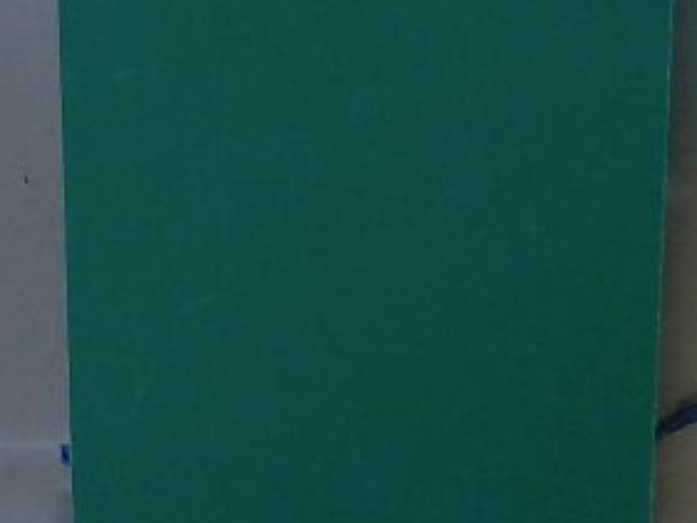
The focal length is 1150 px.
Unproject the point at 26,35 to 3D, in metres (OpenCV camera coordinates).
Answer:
(-0.101, -0.070, 0.348)

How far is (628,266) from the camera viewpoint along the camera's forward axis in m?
0.29

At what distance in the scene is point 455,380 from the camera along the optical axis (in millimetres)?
296

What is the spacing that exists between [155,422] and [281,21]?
0.11m

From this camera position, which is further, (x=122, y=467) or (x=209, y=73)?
(x=122, y=467)

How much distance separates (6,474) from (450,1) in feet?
0.72

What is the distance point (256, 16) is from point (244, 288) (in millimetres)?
69

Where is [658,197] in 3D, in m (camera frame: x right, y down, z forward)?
(0.075, -0.016, 0.285)

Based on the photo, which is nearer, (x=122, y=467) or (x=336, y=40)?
(x=336, y=40)

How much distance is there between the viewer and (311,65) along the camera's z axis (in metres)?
0.28

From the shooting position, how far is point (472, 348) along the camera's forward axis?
29.4cm

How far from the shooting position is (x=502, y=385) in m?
0.30

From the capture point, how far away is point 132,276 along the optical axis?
28.9cm

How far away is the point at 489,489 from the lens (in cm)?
30.2

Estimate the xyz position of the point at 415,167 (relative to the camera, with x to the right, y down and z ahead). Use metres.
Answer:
(0.016, -0.023, 0.284)

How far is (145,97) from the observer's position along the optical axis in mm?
279

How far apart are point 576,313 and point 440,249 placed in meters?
0.04

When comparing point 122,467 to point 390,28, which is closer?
point 390,28

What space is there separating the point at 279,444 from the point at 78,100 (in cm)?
10.2

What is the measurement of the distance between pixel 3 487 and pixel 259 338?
0.14m

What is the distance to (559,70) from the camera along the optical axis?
0.28m
